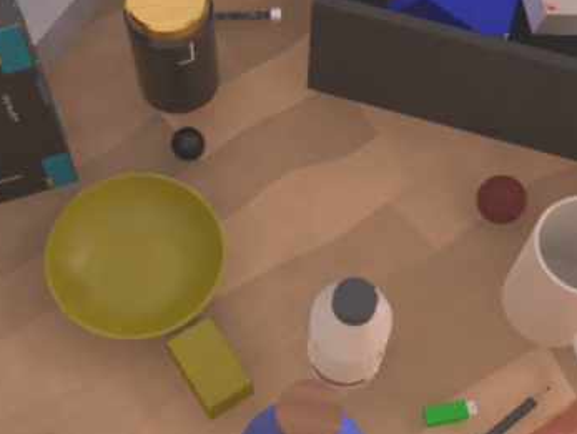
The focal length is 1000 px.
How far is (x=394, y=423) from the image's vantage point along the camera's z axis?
29.52 inches

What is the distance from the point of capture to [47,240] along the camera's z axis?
775mm

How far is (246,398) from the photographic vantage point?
754 mm

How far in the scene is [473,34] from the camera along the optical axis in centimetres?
75.8

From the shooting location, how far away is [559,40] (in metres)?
0.899

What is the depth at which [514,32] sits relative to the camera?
2.961ft

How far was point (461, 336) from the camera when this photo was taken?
0.780 metres

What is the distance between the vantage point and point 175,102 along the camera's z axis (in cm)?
84.0

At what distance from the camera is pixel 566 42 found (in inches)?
35.37
